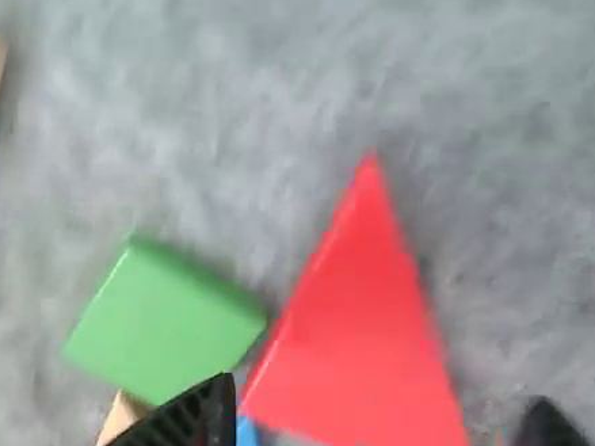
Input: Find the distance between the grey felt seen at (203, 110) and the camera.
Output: 12.2 centimetres
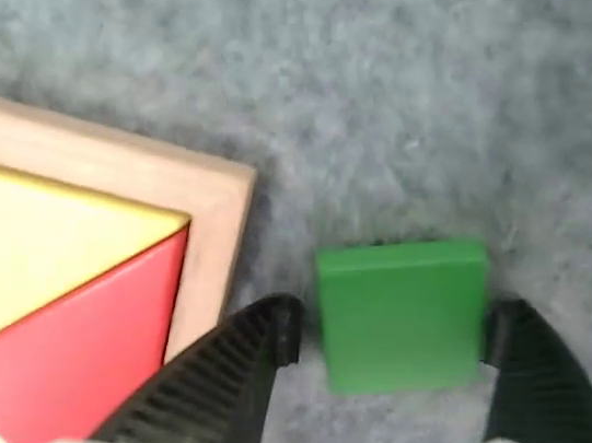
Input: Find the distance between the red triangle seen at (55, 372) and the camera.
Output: 10.9 centimetres
